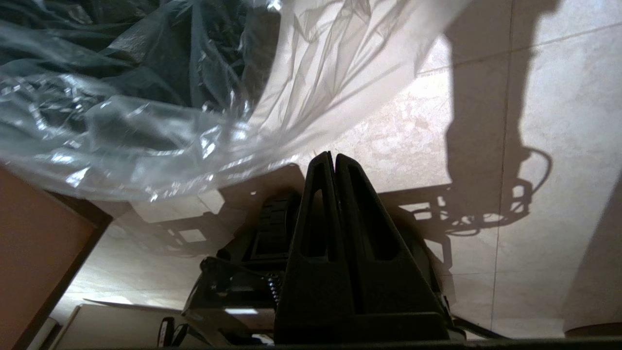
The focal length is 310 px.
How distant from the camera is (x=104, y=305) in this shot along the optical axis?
4.540ft

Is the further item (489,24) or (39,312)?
(39,312)

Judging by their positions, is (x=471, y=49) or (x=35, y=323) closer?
(x=471, y=49)

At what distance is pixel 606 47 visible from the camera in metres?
0.379

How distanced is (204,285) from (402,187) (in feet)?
1.307

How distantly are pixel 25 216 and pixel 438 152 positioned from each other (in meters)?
0.840

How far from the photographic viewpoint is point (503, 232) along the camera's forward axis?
67.4 cm

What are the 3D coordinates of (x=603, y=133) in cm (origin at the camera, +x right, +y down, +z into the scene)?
(43.9, -6.3, 46.8)

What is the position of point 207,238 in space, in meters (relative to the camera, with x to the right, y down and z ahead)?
(-0.283, 0.171, 0.848)

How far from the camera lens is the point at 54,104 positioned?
0.196 meters

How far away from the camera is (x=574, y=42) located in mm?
378

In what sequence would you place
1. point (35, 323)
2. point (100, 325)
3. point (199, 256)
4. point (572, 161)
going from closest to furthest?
point (572, 161) < point (35, 323) < point (199, 256) < point (100, 325)

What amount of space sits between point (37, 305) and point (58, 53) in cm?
71.1

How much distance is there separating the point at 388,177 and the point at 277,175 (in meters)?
0.215

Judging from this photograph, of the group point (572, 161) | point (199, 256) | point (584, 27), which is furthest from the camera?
point (199, 256)

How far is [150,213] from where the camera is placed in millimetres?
792

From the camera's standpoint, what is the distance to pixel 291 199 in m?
0.610

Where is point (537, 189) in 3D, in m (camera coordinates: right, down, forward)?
(0.413, 0.026, 0.569)

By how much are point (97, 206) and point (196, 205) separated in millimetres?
277

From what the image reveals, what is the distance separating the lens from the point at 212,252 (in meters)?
0.900

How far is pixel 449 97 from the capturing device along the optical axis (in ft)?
1.484

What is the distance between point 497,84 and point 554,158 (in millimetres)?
193
